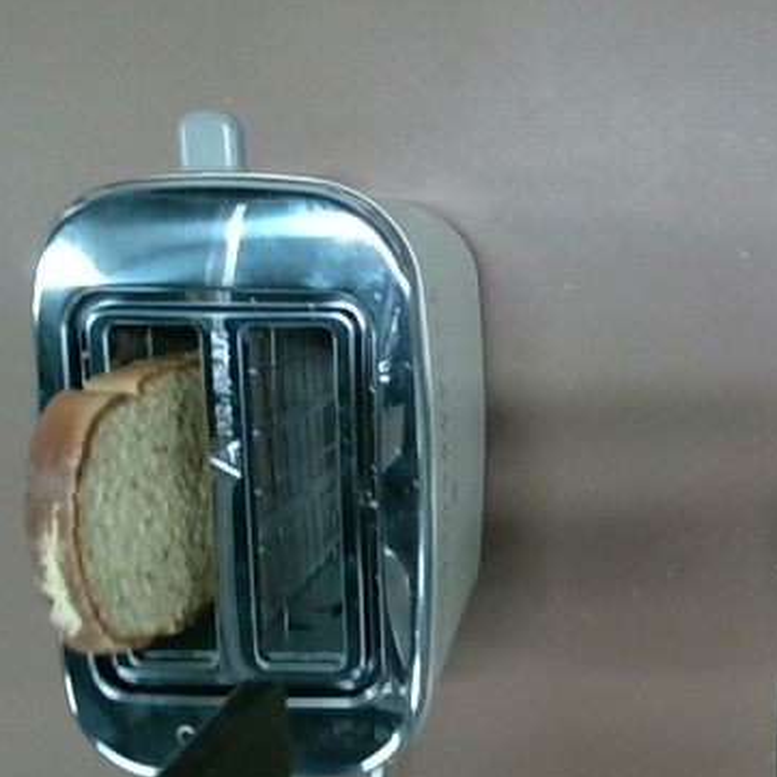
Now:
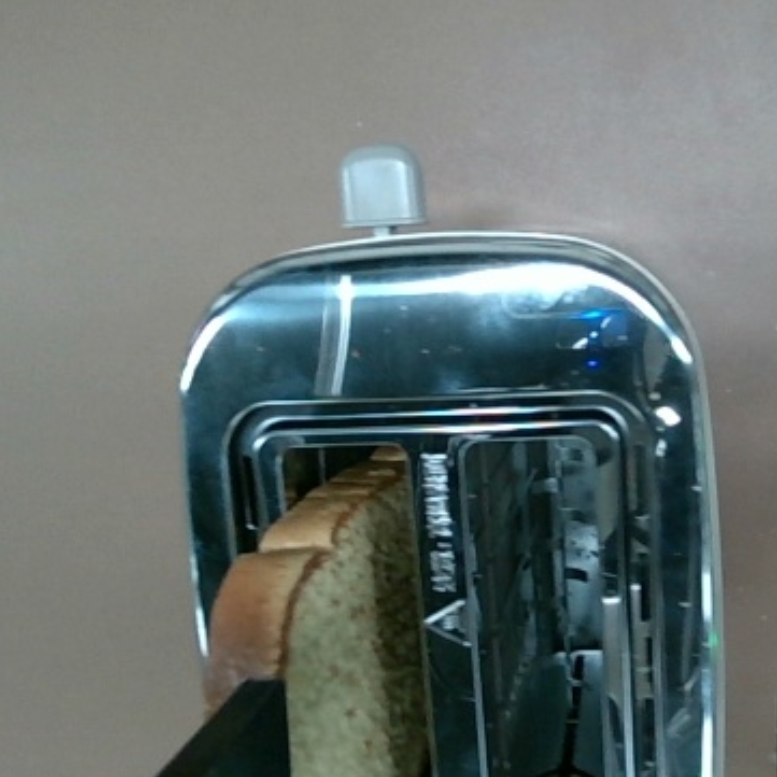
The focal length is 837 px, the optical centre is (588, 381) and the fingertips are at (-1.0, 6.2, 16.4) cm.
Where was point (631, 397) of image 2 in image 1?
[362, 297]
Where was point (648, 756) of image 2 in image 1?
[374, 571]
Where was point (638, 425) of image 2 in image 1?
[368, 318]
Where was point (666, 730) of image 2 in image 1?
[383, 549]
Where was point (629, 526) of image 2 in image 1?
[361, 394]
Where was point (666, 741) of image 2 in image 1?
[383, 558]
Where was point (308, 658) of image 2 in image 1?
[109, 465]
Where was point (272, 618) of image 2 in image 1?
[78, 428]
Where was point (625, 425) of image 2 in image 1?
[361, 319]
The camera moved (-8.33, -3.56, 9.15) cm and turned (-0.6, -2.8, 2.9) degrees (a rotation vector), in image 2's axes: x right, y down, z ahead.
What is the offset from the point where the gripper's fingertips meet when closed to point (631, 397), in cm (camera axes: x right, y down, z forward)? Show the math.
Match in image 1: (362, 297)
Lens distortion: small
Without the rotation = (362, 297) rotated by (0.6, 2.8, -2.9) degrees = (401, 300)
Shift in x = 401 - 631 = -230 px
Pixels from centre = 401 - 588 = -187 px
Depth = (focal length * move right - pixels from centre * move ahead) / shift = (837 * (-8.33) - (-187) * 9.15) / (-230) = (-6972.21 - (-1711.05)) / (-230) = -5261.16 / (-230) = 22.9 cm
Right of the camera = (x - centre x) * depth / focal length = (631 - 588) * 22.9 / 837 = 1.2 cm
Down from the camera = (y - centre y) * depth / focal length = (397 - 381) * 22.9 / 837 = 0.4 cm
From the fingertips = (right, down, depth) - fingertips = (1.2, 0.4, 22.9) - (-1.0, 6.2, 16.4) = (2.2, -5.8, 6.5) cm
Would closing now pinch that exact spot? no
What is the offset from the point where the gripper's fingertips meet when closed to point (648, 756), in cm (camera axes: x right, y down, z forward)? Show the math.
Match in image 1: (374, 571)
Lens distortion: small
Without the rotation = (374, 571) rotated by (0.6, 2.8, -2.9) degrees = (427, 569)
Shift in x = 427 - 648 = -221 px
Pixels from centre = 427 - 588 = -161 px
Depth = (focal length * move right - pixels from centre * move ahead) / shift = (837 * (-8.33) - (-161) * 9.15) / (-221) = (-6972.21 - (-1473.15)) / (-221) = -5499.06 / (-221) = 24.9 cm
Right of the camera = (x - centre x) * depth / focal length = (648 - 588) * 24.9 / 837 = 1.8 cm
Down from the camera = (y - centre y) * depth / focal length = (756 - 381) * 24.9 / 837 = 11.2 cm
From the fingertips = (right, down, depth) - fingertips = (1.8, 11.2, 24.9) - (-1.0, 6.2, 16.4) = (2.8, 5.0, 8.5) cm
Would closing now pinch that exact spot? no
